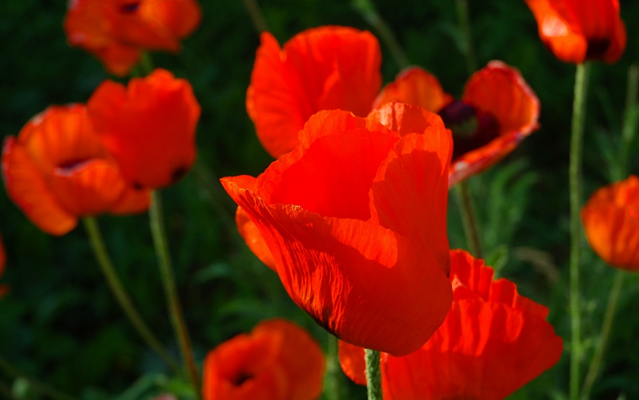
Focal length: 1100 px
camera range to the dark flower center seen at (468,127)	56 cm
camera range to the poppy petal seen at (311,81)	49 cm
camera range to the green plant stalk seen at (172,288)	69 cm
the dark flower center seen at (468,127) grip opening	3 cm
